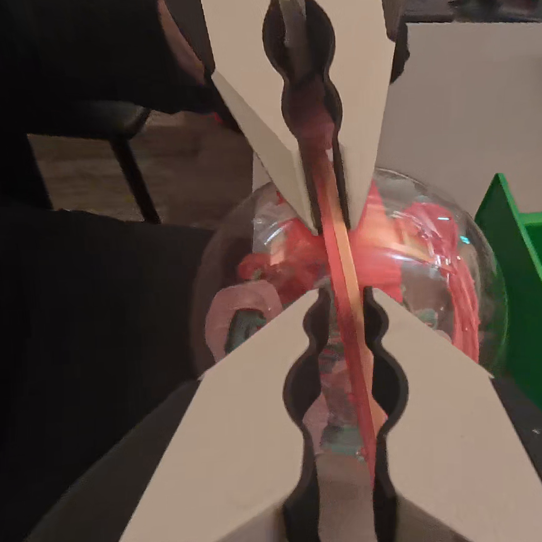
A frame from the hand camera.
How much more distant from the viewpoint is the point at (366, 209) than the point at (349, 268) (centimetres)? by 2.5 centimeters
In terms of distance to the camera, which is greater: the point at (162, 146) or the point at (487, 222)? The farther one is the point at (162, 146).
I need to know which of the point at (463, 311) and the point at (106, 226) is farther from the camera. The point at (106, 226), by depth.
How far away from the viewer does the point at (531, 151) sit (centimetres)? 47.7 centimeters or so.
